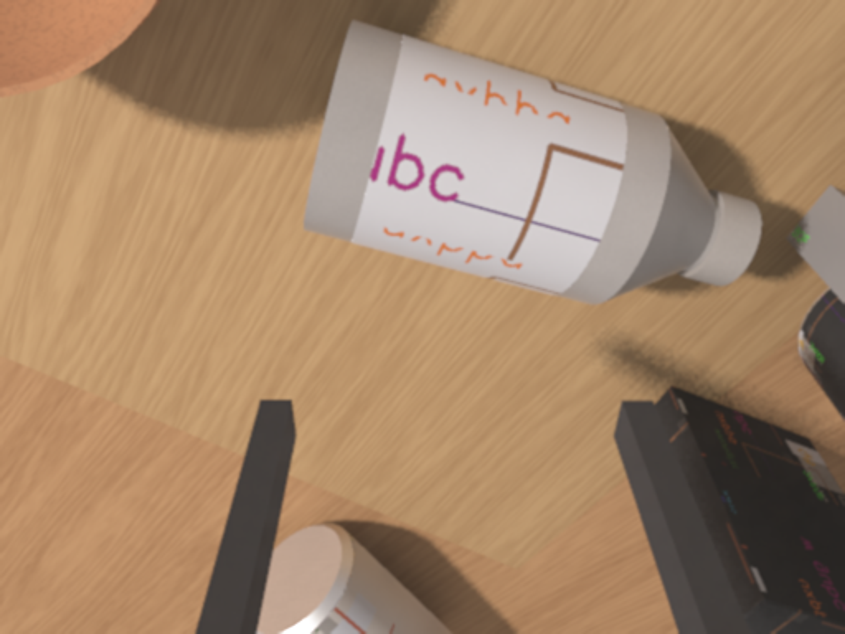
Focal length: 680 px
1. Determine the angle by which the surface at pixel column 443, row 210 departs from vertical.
about 87 degrees
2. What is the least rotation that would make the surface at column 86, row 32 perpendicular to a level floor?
about 19 degrees
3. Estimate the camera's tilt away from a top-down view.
about 35 degrees
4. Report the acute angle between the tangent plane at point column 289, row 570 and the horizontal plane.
about 90 degrees
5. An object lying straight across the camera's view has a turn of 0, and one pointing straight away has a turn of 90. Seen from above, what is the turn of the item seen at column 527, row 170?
about 16 degrees
